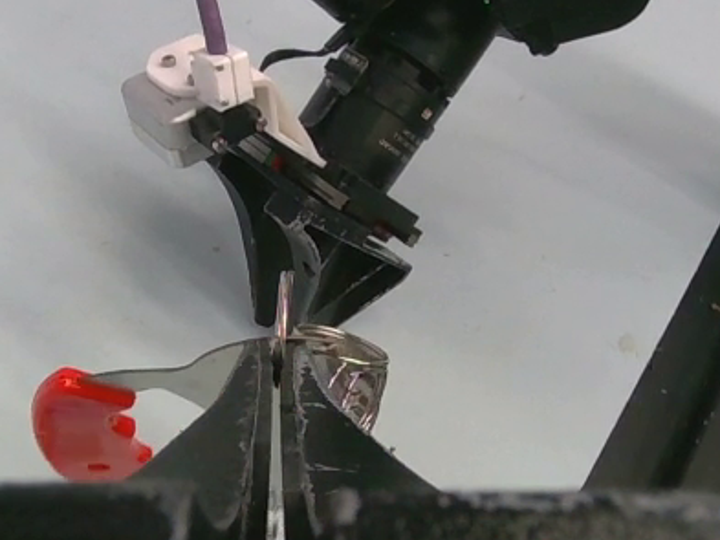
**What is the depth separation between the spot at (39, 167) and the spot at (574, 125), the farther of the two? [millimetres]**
In this image, the spot at (574, 125) is behind the spot at (39, 167) by roughly 112 millimeters.

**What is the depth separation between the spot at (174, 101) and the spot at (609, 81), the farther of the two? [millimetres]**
In this image, the spot at (609, 81) is behind the spot at (174, 101) by roughly 317 millimeters.

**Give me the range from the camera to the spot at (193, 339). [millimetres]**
The spot at (193, 339) sits 395 millimeters from the camera.

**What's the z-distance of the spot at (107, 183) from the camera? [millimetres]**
Measured from the camera, the spot at (107, 183) is 439 millimeters away.

